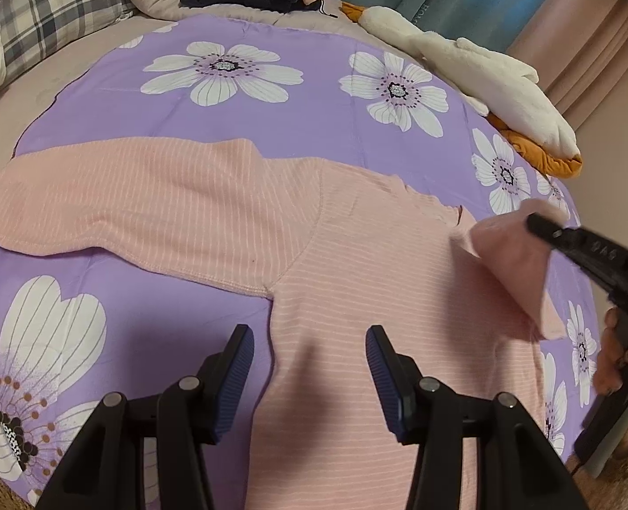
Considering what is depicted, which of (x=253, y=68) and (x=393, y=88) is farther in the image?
(x=393, y=88)

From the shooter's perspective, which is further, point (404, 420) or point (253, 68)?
point (253, 68)

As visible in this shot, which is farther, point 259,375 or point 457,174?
point 457,174

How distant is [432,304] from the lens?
23.8 centimetres

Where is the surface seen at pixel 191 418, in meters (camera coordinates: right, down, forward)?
(-0.034, 0.045, 0.060)

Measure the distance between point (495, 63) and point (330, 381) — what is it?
0.768 meters

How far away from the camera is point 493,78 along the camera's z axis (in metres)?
0.462

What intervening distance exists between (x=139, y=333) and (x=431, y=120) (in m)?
0.549

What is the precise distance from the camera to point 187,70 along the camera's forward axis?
11.58 inches

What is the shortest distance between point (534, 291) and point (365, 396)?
20.4cm

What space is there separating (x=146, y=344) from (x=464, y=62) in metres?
0.823

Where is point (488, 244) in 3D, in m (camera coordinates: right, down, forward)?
(0.186, -0.012, 0.249)

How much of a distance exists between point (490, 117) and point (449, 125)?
0.909ft

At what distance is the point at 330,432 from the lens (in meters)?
0.149

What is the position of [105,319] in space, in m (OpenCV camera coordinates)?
(-0.134, 0.040, 0.134)

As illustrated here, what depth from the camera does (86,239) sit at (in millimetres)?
142

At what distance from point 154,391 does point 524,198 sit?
0.693m

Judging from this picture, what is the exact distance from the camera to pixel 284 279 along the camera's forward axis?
196 millimetres

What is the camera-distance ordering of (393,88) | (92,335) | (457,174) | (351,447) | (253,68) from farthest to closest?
(393,88) → (457,174) → (253,68) → (351,447) → (92,335)

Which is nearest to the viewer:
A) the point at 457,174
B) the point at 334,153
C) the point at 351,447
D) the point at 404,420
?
the point at 404,420

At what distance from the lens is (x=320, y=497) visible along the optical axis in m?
0.122

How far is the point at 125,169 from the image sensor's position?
183 millimetres

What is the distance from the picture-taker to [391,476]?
143mm
